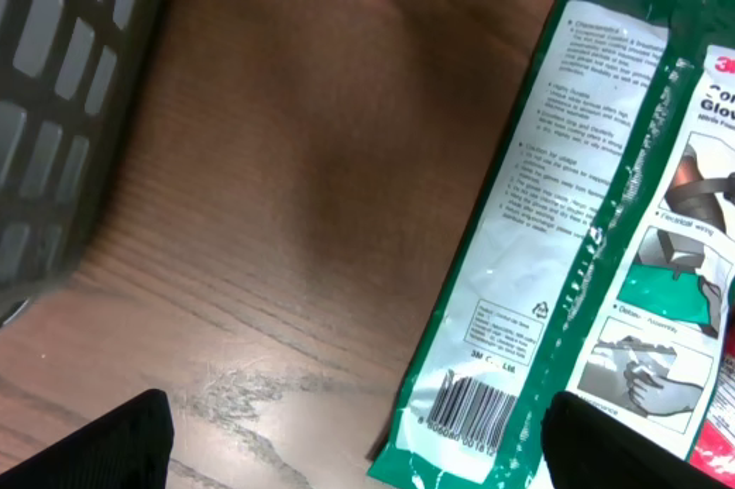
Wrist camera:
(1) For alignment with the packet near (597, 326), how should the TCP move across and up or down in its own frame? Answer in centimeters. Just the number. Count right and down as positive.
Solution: (11.5, 5.3)
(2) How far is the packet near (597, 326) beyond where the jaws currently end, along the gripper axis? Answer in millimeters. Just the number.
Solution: 108
